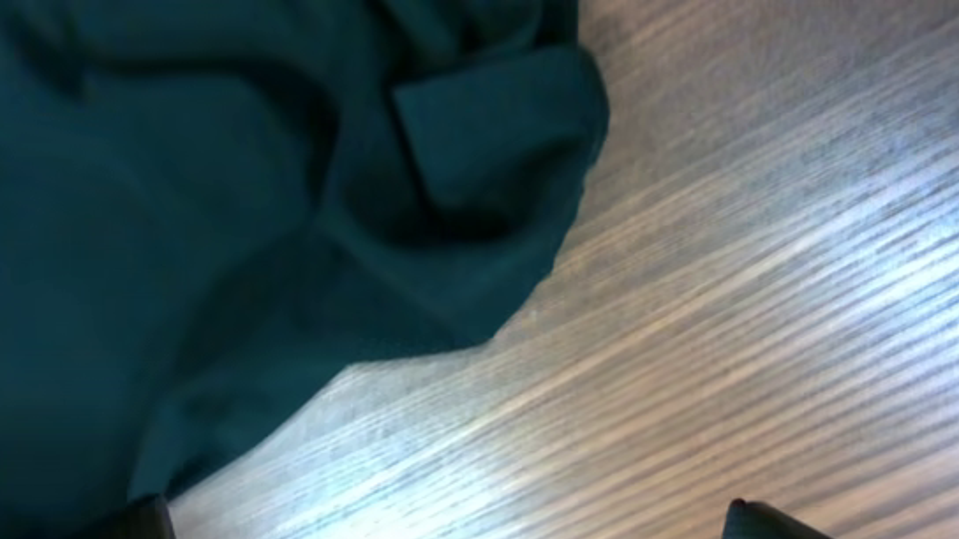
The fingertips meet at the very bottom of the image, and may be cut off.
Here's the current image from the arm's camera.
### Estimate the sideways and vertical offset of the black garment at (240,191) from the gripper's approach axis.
77 millimetres to the left, 28 millimetres up

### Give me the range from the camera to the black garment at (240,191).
199 millimetres

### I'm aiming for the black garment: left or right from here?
left

